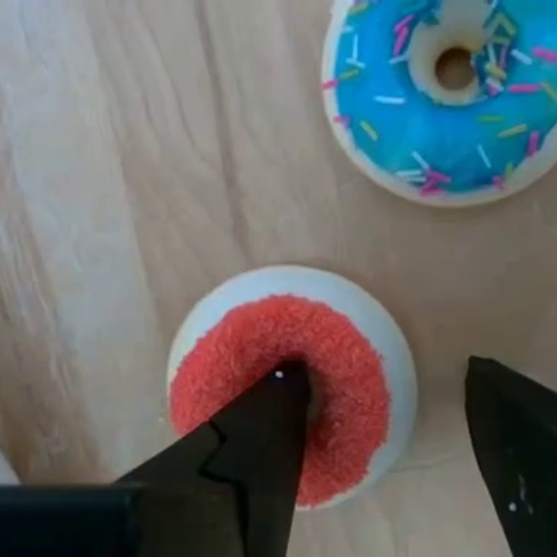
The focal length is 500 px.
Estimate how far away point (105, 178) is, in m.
0.111
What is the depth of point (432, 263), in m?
0.106
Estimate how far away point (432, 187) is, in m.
0.092
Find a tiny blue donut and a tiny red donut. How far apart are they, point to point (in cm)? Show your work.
Tiny blue donut: pixel (457, 84), depth ≈ 9.5 cm
Tiny red donut: pixel (341, 372), depth ≈ 10.0 cm
Offset in the image plane ≈ 6.0 cm
Depth offset = 10.0 - 9.5 = 0.5 cm
Straight-line distance = sqrt(offset in the image plane^2 + depth offset^2) = sqrt(6.0^2 + 0.5^2) = 6.0 cm
